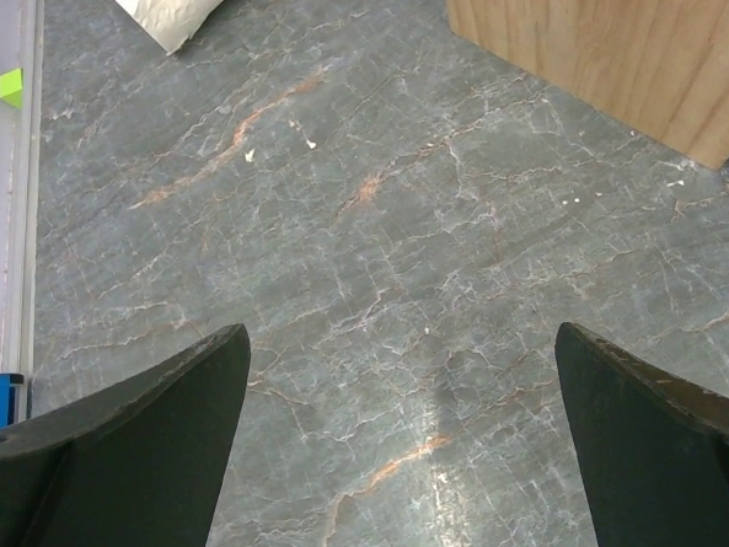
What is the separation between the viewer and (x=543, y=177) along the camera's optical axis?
0.326m

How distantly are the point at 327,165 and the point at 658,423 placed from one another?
314 millimetres

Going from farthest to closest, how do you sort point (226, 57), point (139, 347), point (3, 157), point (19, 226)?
point (3, 157)
point (19, 226)
point (226, 57)
point (139, 347)

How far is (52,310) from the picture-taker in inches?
16.21

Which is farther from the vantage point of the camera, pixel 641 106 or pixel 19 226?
pixel 19 226

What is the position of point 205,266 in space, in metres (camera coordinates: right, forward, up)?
(-0.110, 0.382, 0.005)

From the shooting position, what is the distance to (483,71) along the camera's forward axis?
0.356 m

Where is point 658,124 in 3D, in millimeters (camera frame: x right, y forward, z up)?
(171, 295, 87)

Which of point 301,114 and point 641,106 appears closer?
point 641,106

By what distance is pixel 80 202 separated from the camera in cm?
42.9

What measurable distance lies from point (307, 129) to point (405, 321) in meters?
0.158

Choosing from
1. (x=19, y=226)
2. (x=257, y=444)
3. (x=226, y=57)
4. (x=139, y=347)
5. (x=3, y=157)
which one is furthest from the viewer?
(x=3, y=157)

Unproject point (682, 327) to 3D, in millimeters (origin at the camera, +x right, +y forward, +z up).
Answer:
(178, 282, -30)

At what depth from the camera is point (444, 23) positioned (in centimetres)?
37.4

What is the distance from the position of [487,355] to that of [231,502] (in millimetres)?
182

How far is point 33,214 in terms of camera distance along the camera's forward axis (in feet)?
1.447

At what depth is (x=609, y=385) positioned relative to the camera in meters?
0.108

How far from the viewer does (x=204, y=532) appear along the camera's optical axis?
0.119 m

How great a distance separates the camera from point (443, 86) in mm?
362

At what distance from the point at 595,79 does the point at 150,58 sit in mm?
346

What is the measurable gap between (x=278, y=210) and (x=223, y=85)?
119mm

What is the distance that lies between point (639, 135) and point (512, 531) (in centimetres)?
24.5

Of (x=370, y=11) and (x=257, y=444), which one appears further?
(x=370, y=11)
